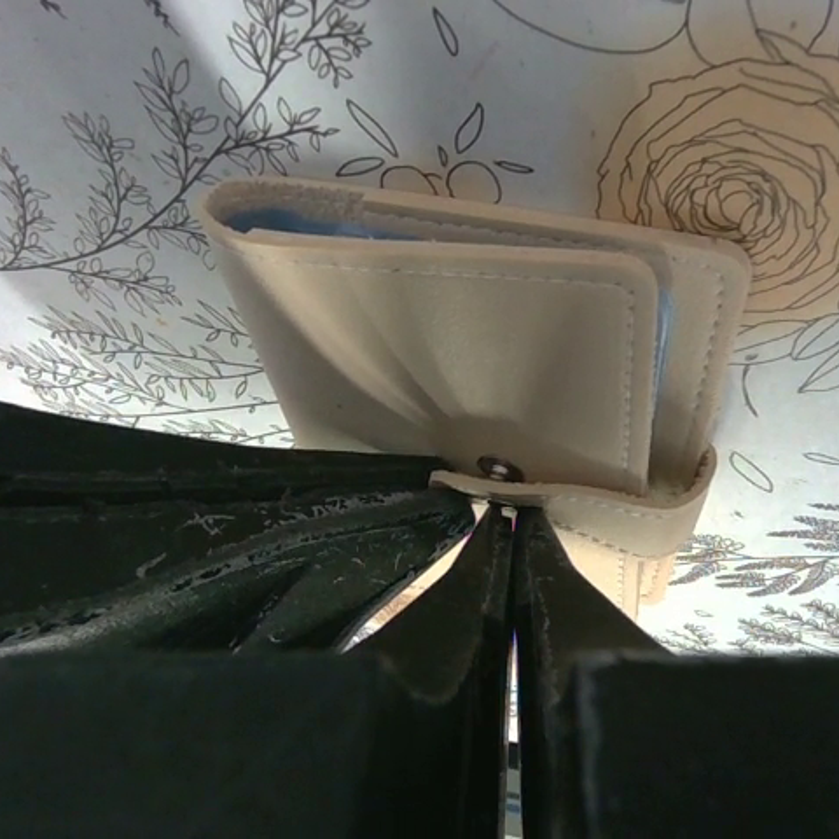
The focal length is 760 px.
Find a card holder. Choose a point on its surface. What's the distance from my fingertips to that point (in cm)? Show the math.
Where the fingertips would meet: pixel (515, 521), depth ≈ 14.9 cm
Card holder: pixel (478, 331), depth ≈ 11.1 cm
Ahead = object depth − fingertip depth = 11.1 − 14.9 = -3.8 cm
Right of the fingertips ≈ -0.5 cm
Down from the fingertips ≈ -3.2 cm
Distance = √(ahead² + right² + down²) = √((-3.8)² + (-0.5)² + (-3.2)²) = 5.0 cm
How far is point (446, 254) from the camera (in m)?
0.101
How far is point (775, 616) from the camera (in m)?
0.178
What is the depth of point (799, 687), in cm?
3.3
